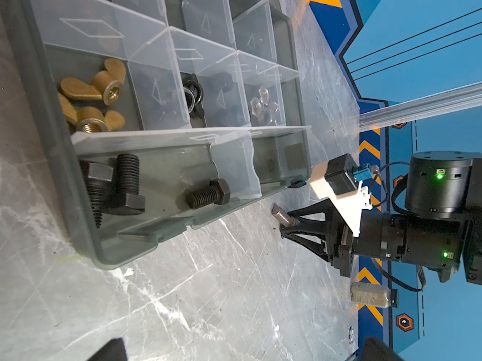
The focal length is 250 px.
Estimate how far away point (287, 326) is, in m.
0.388
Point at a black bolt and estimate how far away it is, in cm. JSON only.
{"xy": [215, 194], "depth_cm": 23.9}
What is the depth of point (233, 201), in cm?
25.3
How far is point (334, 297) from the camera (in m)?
0.564
